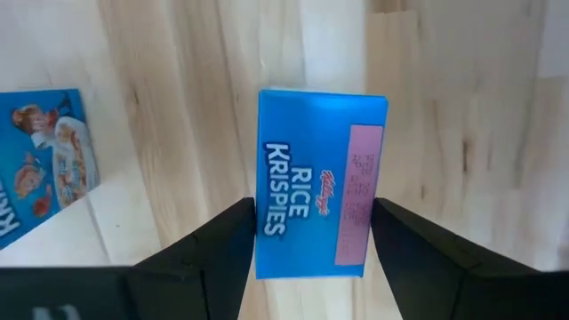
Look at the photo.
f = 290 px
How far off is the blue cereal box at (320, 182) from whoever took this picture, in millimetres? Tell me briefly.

The blue cereal box at (320, 182) lies at roughly 102 mm from the camera.

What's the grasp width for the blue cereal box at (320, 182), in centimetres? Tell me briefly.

Width-wise, the blue cereal box at (320, 182) comes in at 4.3 cm.

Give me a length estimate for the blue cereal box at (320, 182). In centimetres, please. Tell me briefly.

The object referred to as the blue cereal box at (320, 182) is roughly 6.9 cm long.

